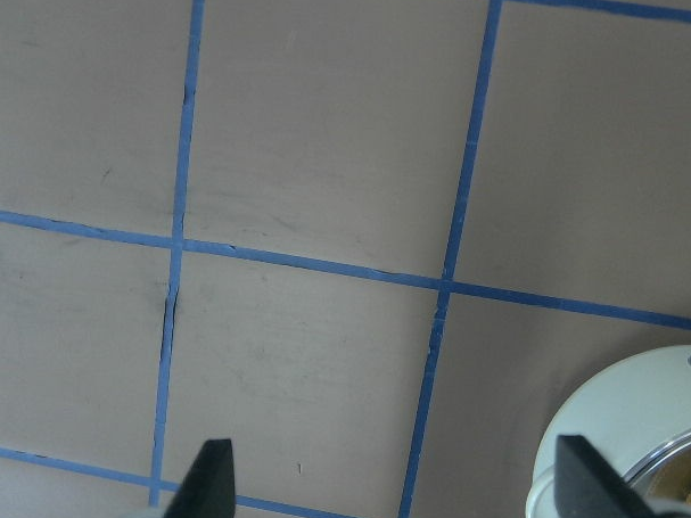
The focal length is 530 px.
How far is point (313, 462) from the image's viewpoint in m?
0.489

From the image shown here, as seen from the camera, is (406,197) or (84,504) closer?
(406,197)

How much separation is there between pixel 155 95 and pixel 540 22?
319 millimetres

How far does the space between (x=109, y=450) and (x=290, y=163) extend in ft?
1.072

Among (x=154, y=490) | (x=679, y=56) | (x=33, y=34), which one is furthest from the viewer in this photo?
(x=154, y=490)

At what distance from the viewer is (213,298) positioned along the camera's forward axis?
47.2 centimetres

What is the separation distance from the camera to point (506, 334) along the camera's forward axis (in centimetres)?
45.0

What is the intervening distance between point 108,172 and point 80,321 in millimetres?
141

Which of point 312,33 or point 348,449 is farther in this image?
point 348,449

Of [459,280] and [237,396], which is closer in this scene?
[459,280]

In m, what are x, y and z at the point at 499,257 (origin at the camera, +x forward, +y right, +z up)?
(0.441, 0.129, 0.001)

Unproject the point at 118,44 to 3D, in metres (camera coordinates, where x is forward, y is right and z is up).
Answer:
(0.444, -0.191, 0.180)

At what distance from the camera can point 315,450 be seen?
1.595 ft

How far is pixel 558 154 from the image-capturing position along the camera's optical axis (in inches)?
16.63

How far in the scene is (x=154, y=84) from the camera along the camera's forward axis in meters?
0.446

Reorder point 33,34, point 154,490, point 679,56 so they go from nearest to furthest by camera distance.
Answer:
point 679,56 → point 33,34 → point 154,490

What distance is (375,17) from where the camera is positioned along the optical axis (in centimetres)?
41.9

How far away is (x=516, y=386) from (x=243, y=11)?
390 mm

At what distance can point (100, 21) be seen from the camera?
44.2 cm

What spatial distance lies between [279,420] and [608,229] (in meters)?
0.330

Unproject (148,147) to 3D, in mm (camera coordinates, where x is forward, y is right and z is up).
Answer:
(456, -170, 96)

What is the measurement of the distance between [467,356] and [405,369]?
55mm

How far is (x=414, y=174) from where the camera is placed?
1.432 feet
